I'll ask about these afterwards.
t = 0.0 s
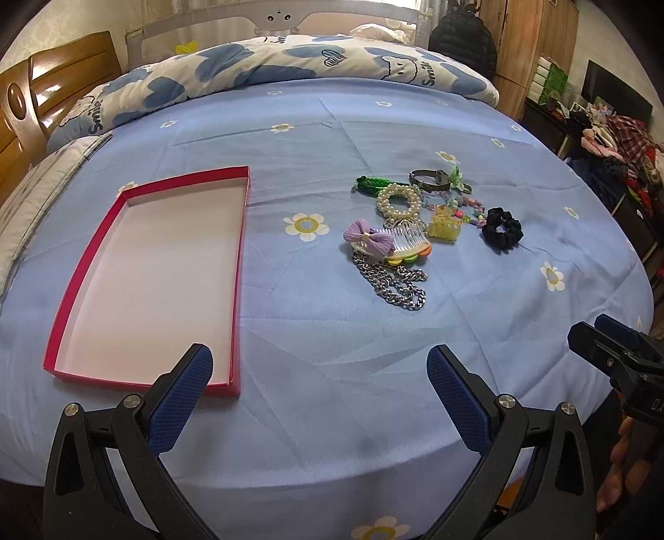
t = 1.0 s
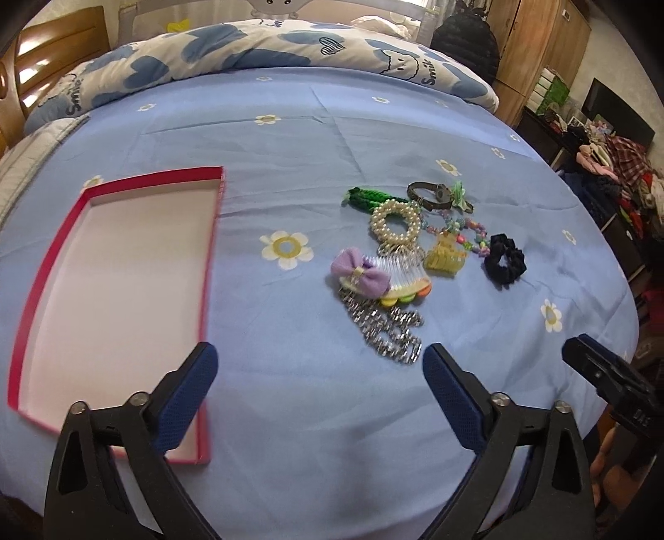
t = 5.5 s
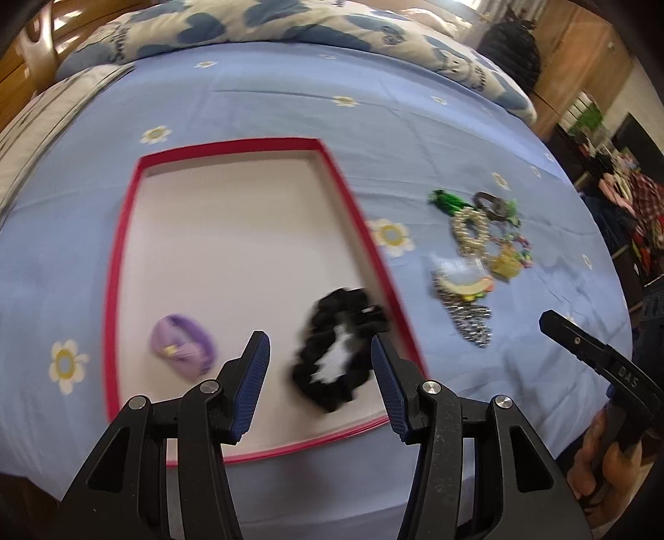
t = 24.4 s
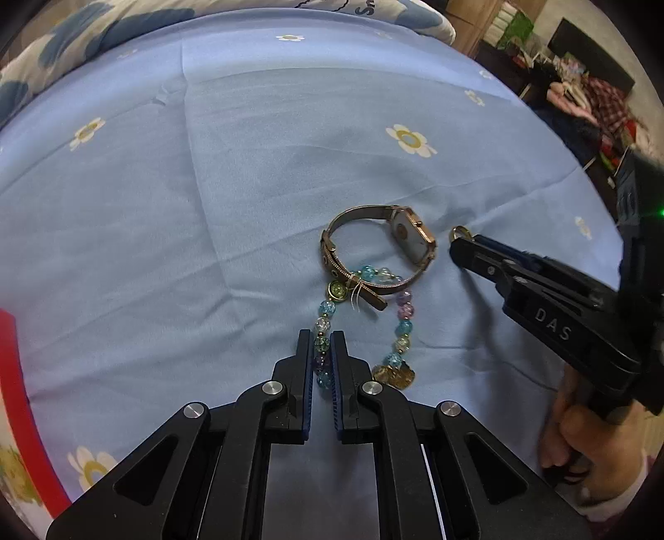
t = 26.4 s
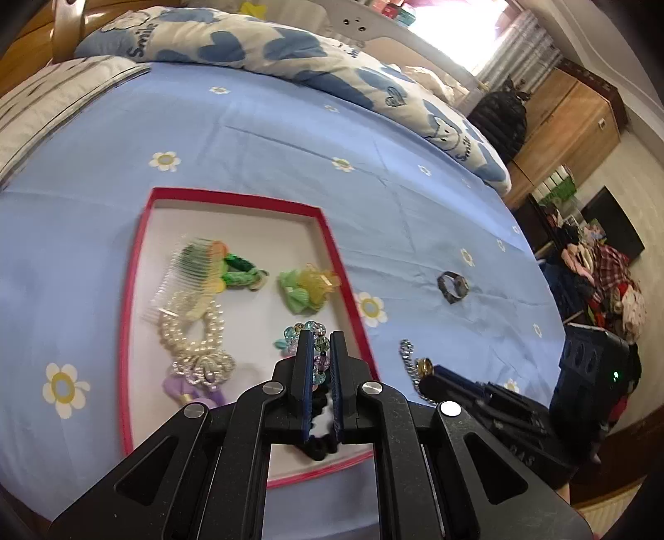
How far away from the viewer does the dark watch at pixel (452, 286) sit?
Close to 40.4 centimetres.
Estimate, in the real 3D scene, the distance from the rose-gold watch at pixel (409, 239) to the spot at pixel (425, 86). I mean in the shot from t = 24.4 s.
About 31.2 centimetres apart.
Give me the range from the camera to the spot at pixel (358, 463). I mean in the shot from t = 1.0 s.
13.3 centimetres or so.
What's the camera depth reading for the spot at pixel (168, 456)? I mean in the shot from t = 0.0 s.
It's roughly 12.5 centimetres from the lens.
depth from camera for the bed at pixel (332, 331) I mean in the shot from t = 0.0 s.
About 19.9 centimetres.
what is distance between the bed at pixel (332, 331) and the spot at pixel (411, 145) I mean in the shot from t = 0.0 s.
About 40.9 centimetres.
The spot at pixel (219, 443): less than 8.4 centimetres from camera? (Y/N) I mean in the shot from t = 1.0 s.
N
